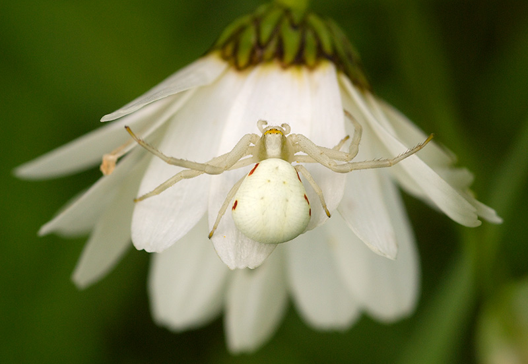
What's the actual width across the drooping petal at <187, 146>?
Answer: Close to 5 mm.
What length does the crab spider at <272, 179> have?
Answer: About 22 mm.
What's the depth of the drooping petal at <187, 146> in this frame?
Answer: 68 mm, roughly.
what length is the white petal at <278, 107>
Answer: Around 16 mm long.
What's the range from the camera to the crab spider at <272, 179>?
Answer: About 62 mm from the camera.
